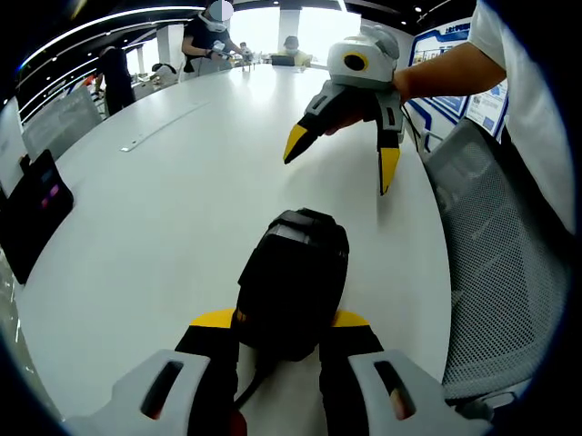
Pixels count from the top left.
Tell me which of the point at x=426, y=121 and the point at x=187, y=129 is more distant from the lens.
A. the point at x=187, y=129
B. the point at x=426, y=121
B
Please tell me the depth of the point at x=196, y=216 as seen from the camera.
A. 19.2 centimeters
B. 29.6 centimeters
A
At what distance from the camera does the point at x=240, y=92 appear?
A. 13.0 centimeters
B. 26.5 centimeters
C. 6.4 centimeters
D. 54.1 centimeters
D
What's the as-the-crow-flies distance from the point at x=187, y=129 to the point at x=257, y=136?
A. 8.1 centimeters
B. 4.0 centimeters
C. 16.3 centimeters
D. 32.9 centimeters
C
